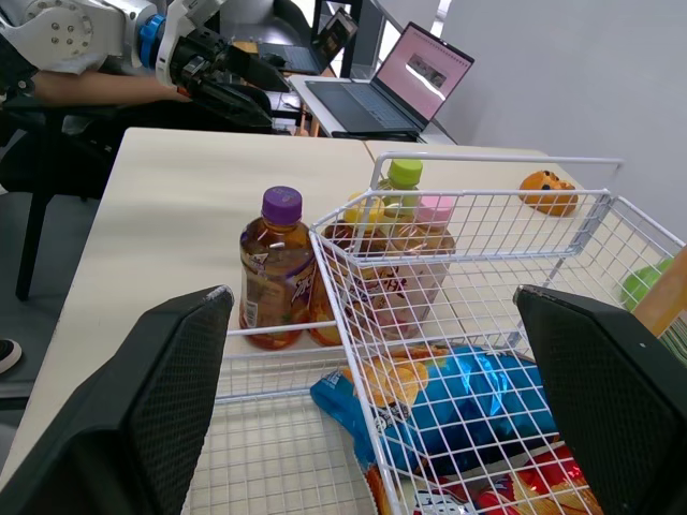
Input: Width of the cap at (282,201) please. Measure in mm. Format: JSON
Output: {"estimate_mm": 28}
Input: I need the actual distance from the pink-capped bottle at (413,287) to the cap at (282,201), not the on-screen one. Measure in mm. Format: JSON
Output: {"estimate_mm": 126}
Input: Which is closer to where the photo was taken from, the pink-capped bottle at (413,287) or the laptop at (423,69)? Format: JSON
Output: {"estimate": "pink-capped bottle"}
